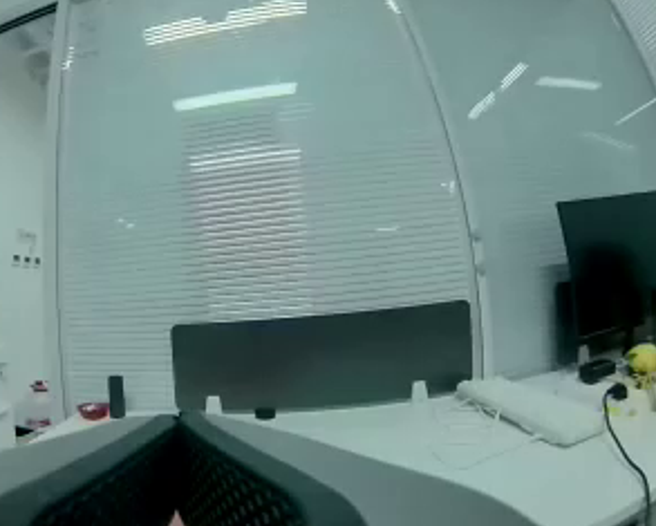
How far is it from the spot at pixel [162, 229] over to the spot at pixel [366, 229]? Answer in centimetres. Just the number.
56.8
Tell me the distance from the viewpoint to the spot at pixel [263, 334]. Answer in centimetres. Just the number.
85.7
Length of the straight line joining the spot at pixel [41, 81] and the spot at pixel [79, 278]? Answer in centimetres. Just the number.
285.6
Depth of the spot at pixel [41, 81] from the viewer? Answer in centimetres. Just the number.
210.6
